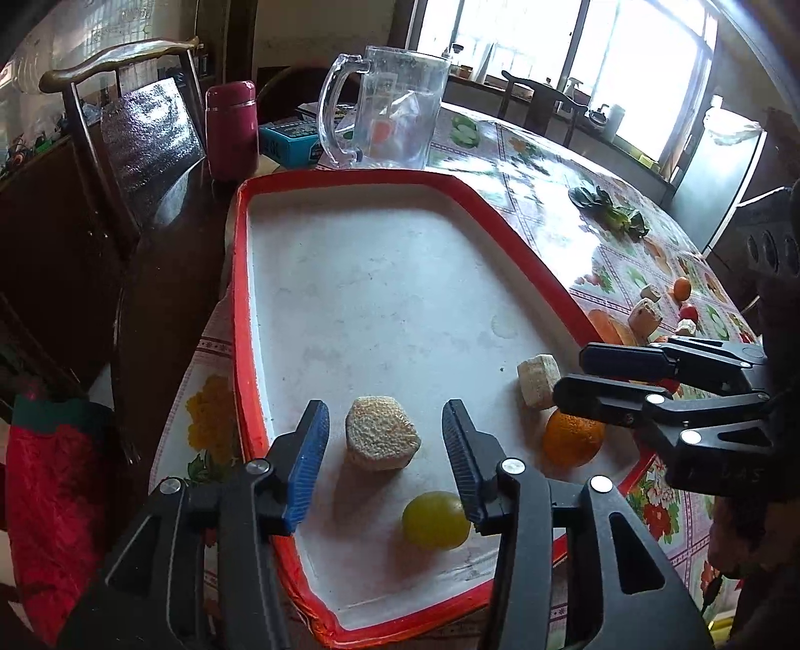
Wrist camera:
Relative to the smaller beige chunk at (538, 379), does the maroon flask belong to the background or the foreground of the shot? The background
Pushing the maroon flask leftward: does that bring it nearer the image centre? No
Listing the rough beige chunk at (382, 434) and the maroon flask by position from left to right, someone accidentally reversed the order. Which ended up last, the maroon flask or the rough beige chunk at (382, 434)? The maroon flask
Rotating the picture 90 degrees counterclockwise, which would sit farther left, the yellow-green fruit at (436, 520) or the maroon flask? The maroon flask
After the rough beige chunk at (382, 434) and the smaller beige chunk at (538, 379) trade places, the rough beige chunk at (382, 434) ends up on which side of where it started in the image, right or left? Right
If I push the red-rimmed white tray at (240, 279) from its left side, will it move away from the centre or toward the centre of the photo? Toward the centre
